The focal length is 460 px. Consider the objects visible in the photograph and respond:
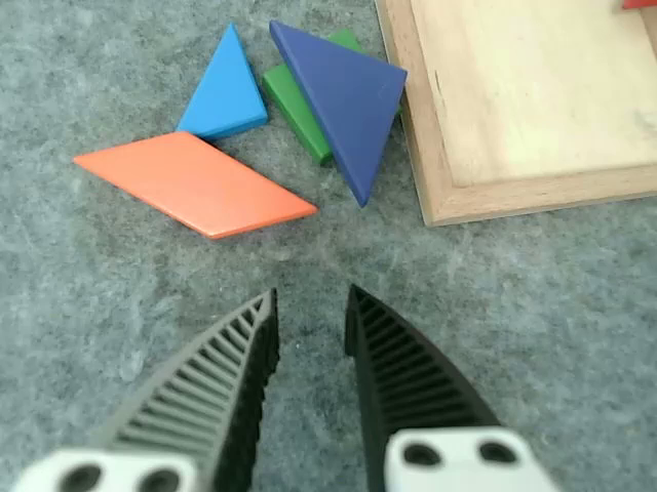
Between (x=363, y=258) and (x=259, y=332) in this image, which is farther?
(x=363, y=258)

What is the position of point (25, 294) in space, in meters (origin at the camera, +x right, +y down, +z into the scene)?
(-0.087, 0.013, 0.135)

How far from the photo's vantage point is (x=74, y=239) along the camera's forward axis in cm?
13.9

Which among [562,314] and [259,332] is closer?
[259,332]

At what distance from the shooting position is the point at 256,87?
14.7 centimetres

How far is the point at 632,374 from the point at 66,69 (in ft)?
0.67

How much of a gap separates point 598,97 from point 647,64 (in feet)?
0.08

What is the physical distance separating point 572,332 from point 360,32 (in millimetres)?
121

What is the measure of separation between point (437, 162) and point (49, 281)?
12.3 centimetres

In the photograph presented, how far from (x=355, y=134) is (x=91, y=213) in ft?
0.27

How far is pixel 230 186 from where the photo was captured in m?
0.14

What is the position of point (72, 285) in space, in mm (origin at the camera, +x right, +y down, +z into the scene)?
(-75, 11, 136)

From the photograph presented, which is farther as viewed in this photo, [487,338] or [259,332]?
[487,338]

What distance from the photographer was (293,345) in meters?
0.14

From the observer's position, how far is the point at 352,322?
0.12 m

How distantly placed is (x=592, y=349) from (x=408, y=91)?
0.10 m

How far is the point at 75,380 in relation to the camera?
13.1cm

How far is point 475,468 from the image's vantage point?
0.07 meters

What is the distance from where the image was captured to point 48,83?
0.15 m

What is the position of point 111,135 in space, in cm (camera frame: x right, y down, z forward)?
(-6.8, -3.5, 14.6)

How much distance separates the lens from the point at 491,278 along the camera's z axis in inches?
5.78
